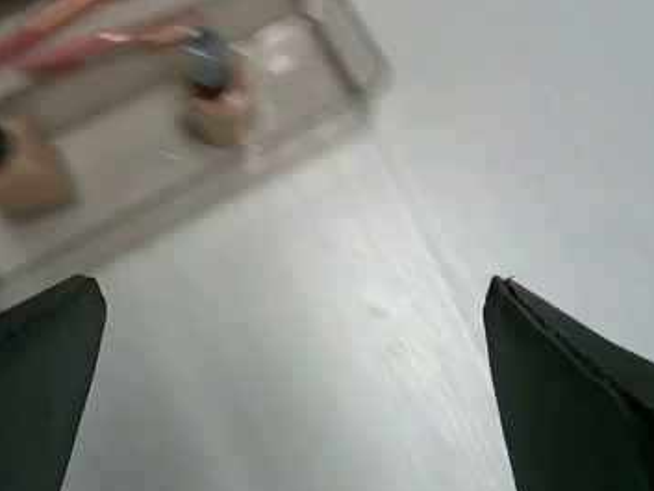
How far does the spot at <339, 37> lie from the point of view of this shot? Roughly is fine.
Answer:
16in.
Say which is more distant from the camera: the spot at <577, 358> or the spot at <297, 30>.
Answer:
The spot at <297, 30>.
Estimate the distance between the camera and the spot at <2, 447>. Roughly is fine.
Answer:
4in.
Next, the distance between the spot at <297, 30> and the spot at <554, 63>. Roughly is fine.
Answer:
6in.
